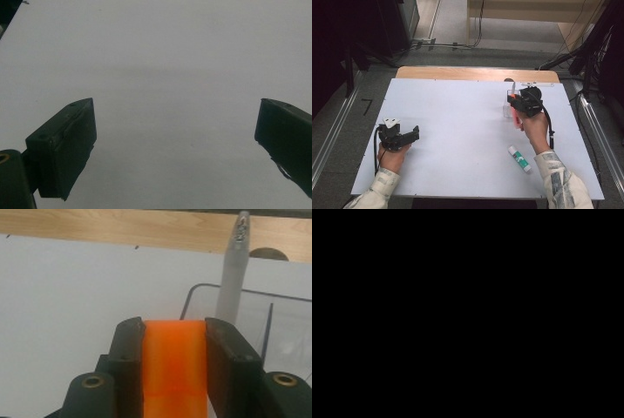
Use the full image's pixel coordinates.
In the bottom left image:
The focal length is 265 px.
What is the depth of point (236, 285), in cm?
13.0
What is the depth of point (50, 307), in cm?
29.4
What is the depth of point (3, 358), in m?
0.267
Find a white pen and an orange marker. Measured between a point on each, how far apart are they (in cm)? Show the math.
White pen: at (230, 274), depth ≈ 12.8 cm
Orange marker: at (173, 373), depth ≈ 9.7 cm
Gap in the image plane ≈ 5.3 cm
Depth gap = 12.8 - 9.7 = 3.1 cm
Total distance = √(gap in the image plane² + depth gap²) = √(5.3² + 3.1²) = 6.1 cm
